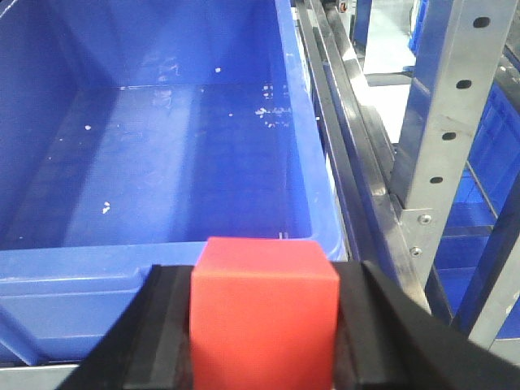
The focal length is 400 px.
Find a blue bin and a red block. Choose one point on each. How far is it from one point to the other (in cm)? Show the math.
Blue bin: pixel (159, 133), depth ≈ 57.8 cm
Red block: pixel (264, 302), depth ≈ 8.7 cm
Offset in the image plane ≈ 17.2 cm
Depth offset = 57.8 - 8.7 = 49.1 cm
Total distance = √(offset in the image plane² + depth offset²) = √(17.2² + 49.1²) = 52.0 cm
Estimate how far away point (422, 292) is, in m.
0.37
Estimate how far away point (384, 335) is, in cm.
8.3
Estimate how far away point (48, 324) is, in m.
0.29
